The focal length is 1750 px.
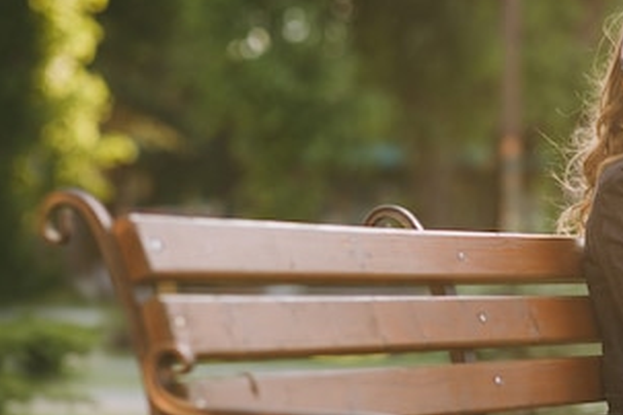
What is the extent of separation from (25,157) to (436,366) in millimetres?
27739

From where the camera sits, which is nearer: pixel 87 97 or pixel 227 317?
pixel 227 317

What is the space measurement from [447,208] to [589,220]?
24544 mm

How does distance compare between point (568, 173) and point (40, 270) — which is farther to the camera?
point (40, 270)

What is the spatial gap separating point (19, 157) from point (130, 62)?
33.3 feet

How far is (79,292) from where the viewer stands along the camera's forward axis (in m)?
43.1

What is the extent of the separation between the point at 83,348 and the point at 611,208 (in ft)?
18.0

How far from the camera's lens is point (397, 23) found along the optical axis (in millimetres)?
25959

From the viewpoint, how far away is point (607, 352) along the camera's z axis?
4.22 m

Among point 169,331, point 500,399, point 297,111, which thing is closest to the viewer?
point 169,331

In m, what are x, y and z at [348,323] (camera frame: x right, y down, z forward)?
(0.08, 0.25, 3.75)

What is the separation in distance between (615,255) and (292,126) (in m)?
20.6

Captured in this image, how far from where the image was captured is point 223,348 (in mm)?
3483

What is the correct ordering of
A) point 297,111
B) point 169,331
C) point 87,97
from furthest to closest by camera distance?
point 87,97
point 297,111
point 169,331

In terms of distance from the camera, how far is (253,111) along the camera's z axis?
81.9ft

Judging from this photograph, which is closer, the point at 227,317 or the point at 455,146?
the point at 227,317

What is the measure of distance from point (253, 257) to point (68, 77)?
28.3 metres

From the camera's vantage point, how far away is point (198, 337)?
344 cm

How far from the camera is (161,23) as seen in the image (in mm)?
39231

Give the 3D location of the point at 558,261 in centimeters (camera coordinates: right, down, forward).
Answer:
(63, 14, 446)

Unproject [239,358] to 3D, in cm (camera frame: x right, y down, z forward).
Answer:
(-15, 31, 356)

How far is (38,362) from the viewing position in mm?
9226

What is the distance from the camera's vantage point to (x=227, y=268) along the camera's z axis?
3.49 meters
